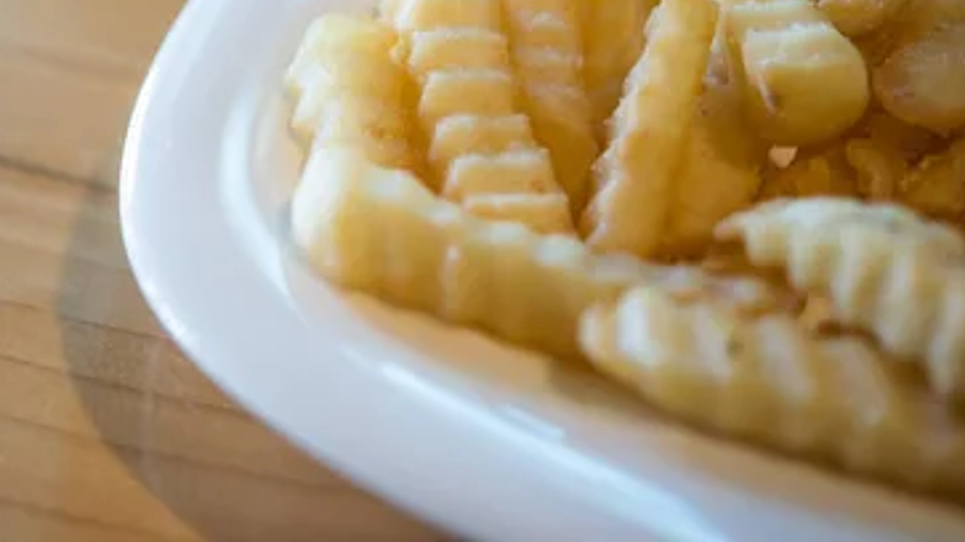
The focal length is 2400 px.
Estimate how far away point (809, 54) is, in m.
0.303
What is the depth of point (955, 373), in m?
0.272
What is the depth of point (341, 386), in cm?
29.2
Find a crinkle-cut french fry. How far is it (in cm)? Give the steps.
Pixel: (471, 256)
Edge pixels: (291, 213), (774, 304)
Size in the image = √((774 - 291)² + (304 - 213)²) = 491 px
Actual size ≈ 6.0 cm
Distance from the camera = focal length × actual size / size in the image = 2400 × 6.0 / 491 = 29.3 cm
